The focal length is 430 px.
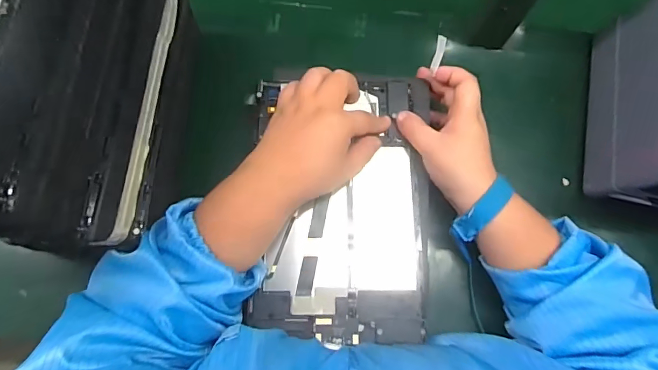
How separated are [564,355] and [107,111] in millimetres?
380

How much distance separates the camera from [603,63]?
449 mm

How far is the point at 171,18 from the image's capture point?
37.4 cm

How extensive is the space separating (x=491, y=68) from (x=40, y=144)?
0.42m

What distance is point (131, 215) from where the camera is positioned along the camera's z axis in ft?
1.08

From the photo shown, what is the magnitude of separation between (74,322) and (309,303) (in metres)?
0.17

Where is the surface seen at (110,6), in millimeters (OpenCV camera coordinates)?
(-151, -123, 294)

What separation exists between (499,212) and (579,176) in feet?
0.48

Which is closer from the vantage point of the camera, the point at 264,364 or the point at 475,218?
the point at 264,364

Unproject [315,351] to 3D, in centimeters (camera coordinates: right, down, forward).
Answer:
(-0.9, 11.8, 30.0)

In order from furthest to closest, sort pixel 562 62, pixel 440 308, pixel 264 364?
pixel 562 62, pixel 440 308, pixel 264 364

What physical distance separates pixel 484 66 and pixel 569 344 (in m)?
0.29

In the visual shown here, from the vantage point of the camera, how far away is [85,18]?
27.2 centimetres

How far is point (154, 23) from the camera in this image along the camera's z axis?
13.69 inches

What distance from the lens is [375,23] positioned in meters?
0.49

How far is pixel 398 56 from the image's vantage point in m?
0.47

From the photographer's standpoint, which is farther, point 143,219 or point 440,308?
point 440,308

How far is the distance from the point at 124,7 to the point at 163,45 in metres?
0.06

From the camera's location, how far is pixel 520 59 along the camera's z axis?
0.47 meters

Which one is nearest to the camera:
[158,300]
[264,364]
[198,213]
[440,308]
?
[264,364]

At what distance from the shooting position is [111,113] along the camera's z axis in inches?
11.80

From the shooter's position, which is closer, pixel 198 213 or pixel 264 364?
pixel 264 364

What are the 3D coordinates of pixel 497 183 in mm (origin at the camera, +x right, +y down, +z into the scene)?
(144, -2, 362)
